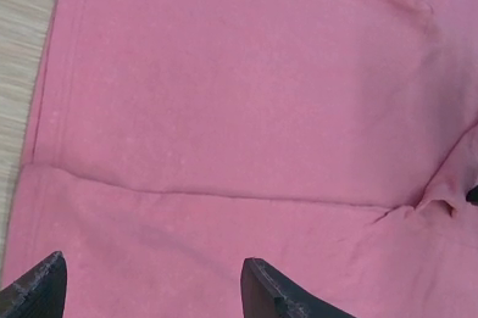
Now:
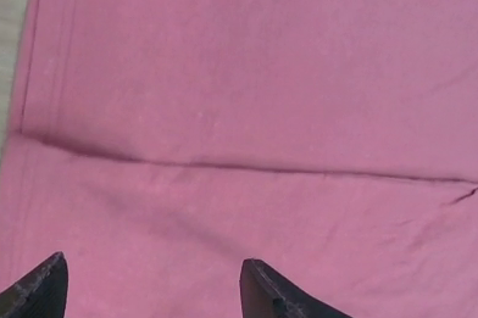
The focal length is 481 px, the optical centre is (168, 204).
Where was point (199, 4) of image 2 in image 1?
[161, 76]
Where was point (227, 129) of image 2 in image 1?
[191, 166]
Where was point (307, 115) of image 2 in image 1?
[250, 155]
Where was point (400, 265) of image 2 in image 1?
[345, 277]
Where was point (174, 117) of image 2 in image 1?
[150, 156]
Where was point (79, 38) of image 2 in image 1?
[76, 98]
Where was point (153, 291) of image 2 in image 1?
[144, 303]
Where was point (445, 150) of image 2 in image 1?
[357, 182]
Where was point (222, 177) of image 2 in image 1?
[192, 202]
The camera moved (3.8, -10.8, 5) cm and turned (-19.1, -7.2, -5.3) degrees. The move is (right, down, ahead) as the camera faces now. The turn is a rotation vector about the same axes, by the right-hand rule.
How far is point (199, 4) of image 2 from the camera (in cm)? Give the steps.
Match in image 1: (161, 76)
Lens distortion: small
Without the rotation = (161, 76) rotated by (19.1, 7.2, 5.3) degrees = (248, -120)
Shift in y = -120 - 4 = -124 px
Pixels from centre = -120 - 204 = -324 px
Depth = (focal length * move down - pixels from centre * move ahead) / shift = (481 * (-10.8) - (-324) * 5) / (-124) = (-5194.8 - (-1620)) / (-124) = -3574.8 / (-124) = 28.8 cm
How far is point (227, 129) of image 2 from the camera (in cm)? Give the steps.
Match in image 1: (191, 166)
Lens distortion: small
Without the rotation = (191, 166) rotated by (19.1, 7.2, 5.3) degrees = (269, -3)
Shift in y = -3 - 129 = -132 px
Pixels from centre = -3 - 204 = -207 px
Depth = (focal length * move down - pixels from centre * move ahead) / shift = (481 * (-10.8) - (-207) * 5) / (-132) = (-5194.8 - (-1035)) / (-132) = -4159.8 / (-132) = 31.5 cm
